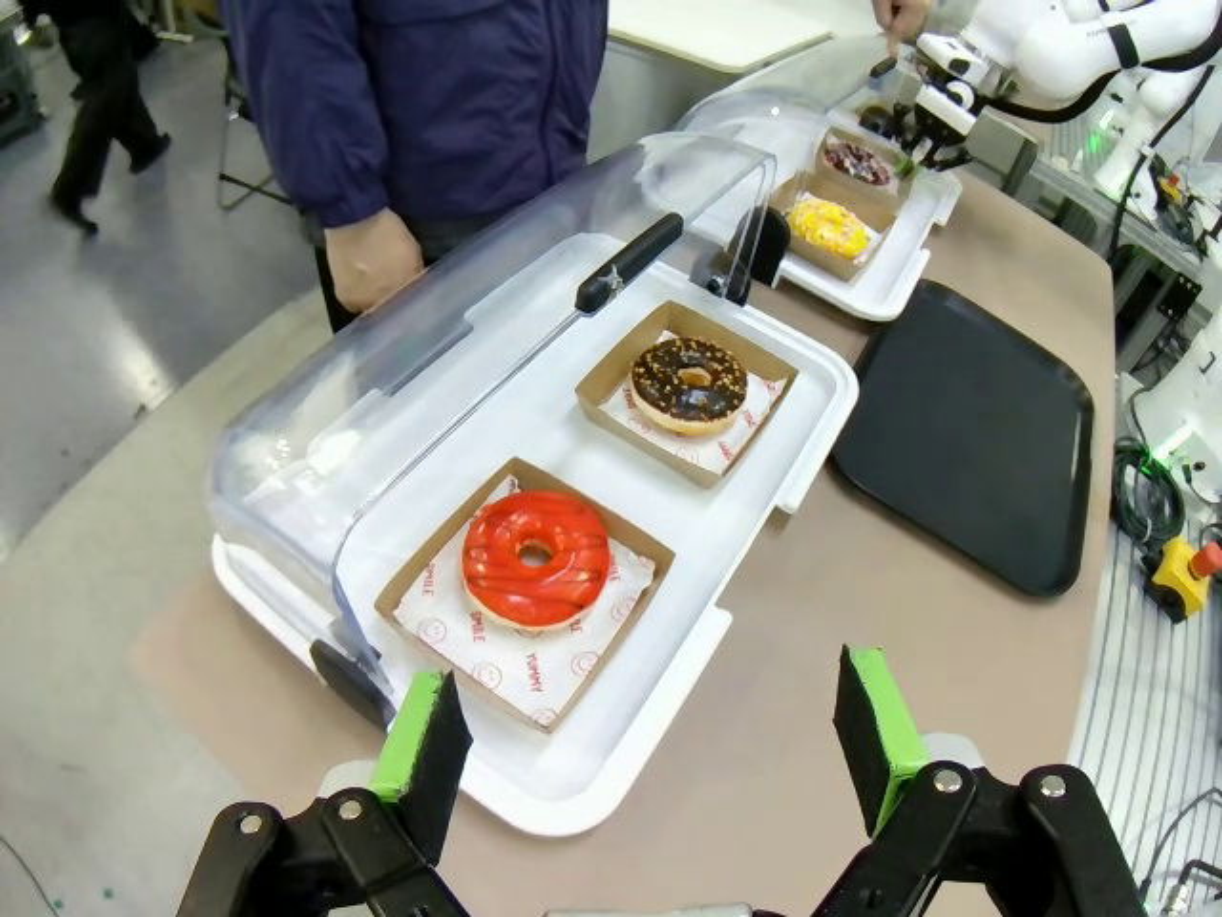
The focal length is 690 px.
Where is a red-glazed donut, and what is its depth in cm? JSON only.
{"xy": [527, 597], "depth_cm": 41.0}
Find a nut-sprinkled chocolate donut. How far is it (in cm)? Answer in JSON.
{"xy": [690, 383], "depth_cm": 54.2}
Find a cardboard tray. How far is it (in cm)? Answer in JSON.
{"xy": [673, 316], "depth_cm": 58.7}
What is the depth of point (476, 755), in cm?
37.0
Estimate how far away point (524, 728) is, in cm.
39.4
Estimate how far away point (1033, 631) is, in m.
0.490
